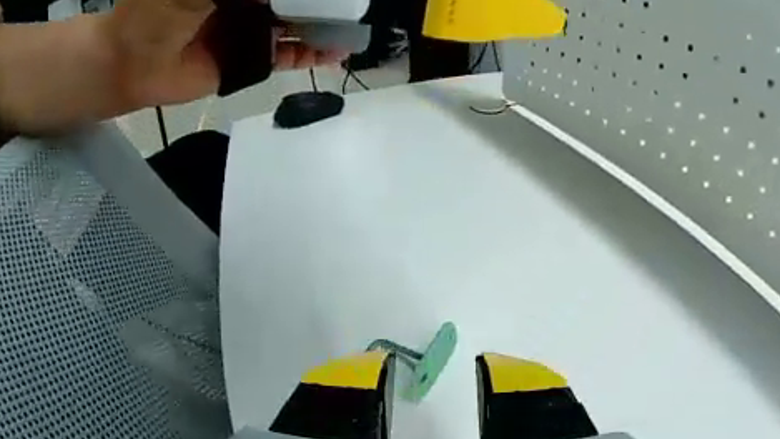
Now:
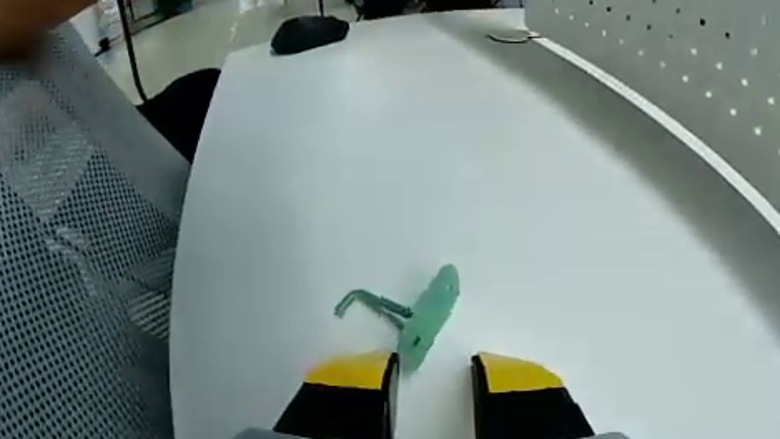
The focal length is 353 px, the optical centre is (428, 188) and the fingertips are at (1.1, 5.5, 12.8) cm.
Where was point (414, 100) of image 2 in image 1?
[409, 177]
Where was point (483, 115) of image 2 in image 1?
[468, 190]
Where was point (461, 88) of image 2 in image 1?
[449, 165]
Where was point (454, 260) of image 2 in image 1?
[453, 316]
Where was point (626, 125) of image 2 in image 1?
[599, 196]
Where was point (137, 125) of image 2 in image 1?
[163, 195]
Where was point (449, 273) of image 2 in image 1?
[449, 328]
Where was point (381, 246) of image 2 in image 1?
[392, 305]
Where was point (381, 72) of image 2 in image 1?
[378, 145]
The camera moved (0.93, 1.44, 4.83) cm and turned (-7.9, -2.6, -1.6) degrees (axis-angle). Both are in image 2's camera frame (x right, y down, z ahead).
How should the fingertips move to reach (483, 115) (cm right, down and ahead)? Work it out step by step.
Match in image 1: (468, 190)
Lens distortion: too large to triangulate
Estimated depth ≈ 26.1 cm
Right of the camera ≈ 4.2 cm
Down from the camera ≈ -5.6 cm
From the fingertips = (right, down, depth) − fingertips = (4.2, -5.6, 26.1) − (1.1, 5.5, 12.8) = (3.1, -11.1, 13.3) cm
Is that point where the fingertips would close? no
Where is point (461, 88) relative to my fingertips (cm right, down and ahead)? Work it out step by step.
Match in image 1: (449, 165)
Lens distortion: too large to triangulate
Estimated depth ≈ 29.4 cm
Right of the camera ≈ 2.9 cm
Down from the camera ≈ -8.6 cm
From the fingertips = (right, down, depth) − fingertips = (2.9, -8.6, 29.4) − (1.1, 5.5, 12.8) = (1.8, -14.1, 16.6) cm
Is that point where the fingertips would close? no
